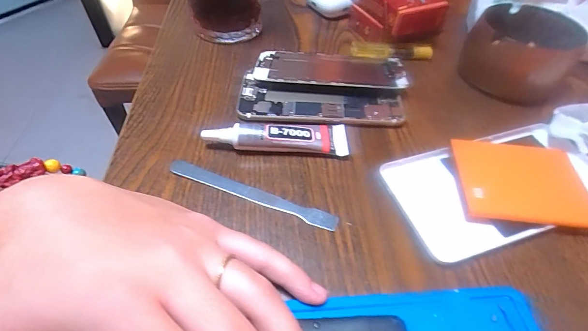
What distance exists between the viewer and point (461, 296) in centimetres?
17.4

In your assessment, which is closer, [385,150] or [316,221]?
[316,221]

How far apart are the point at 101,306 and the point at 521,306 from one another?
0.20 meters

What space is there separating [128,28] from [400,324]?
113.6 cm

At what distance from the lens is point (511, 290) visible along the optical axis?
176 mm

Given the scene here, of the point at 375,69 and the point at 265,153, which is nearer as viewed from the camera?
the point at 265,153

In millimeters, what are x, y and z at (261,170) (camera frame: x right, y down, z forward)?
(-23, 4, 232)

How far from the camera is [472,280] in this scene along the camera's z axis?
184 millimetres

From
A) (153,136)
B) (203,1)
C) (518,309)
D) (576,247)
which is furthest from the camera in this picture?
(203,1)

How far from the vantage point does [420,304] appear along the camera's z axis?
0.560 feet

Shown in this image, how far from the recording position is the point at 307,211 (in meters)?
0.21

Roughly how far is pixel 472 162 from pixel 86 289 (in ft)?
0.76

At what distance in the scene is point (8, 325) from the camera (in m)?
0.12

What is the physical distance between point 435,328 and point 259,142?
15.4cm

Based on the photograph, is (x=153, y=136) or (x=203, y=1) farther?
(x=203, y=1)

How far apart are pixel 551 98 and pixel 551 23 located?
0.08m

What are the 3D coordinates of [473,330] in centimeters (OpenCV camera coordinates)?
(9.1, 8.4, 16.6)

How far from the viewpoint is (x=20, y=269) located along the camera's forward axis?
0.13 meters

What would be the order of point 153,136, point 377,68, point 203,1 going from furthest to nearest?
point 203,1, point 377,68, point 153,136

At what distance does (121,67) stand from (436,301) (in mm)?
1016

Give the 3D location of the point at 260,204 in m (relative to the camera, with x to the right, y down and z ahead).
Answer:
(-0.022, 0.026, 0.213)

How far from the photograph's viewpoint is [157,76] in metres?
0.30

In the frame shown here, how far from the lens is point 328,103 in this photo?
0.28 metres
